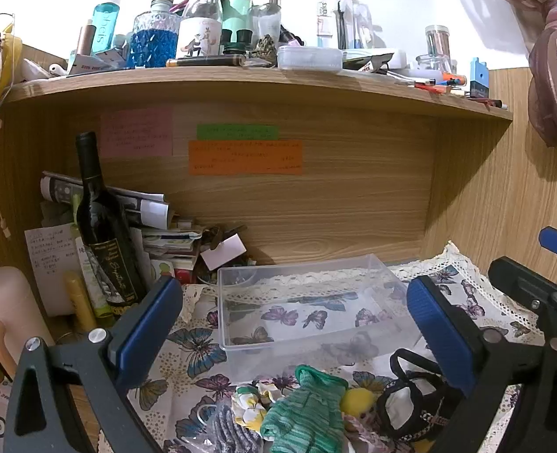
what depth is the yellow ball at [356, 399] at
(in inches) Leave out the unit.
8.7
what depth is the spot at pixel [316, 259] at
(in inches) Leave out the unit.
22.4
what depth is the floral scrunchie at [250, 401] at
(in inches) Leave out the unit.
8.5
what depth is the dark wine bottle at [104, 229] at
(in inches) Leave out the unit.
11.2
what depth is the butterfly-print cloth at [198, 352] at
(in inches) Leave out the unit.
12.8
what depth is the small black handbag at [409, 406] at
(in inches) Leave out the unit.
9.3
How far from the camera would you say the spot at pixel [325, 164] is? (in inches) Leave out the unit.
19.7
Tell me the distance from the viewpoint to the cluttered shelf at [250, 79]. (in inches) Leave out the unit.
9.2
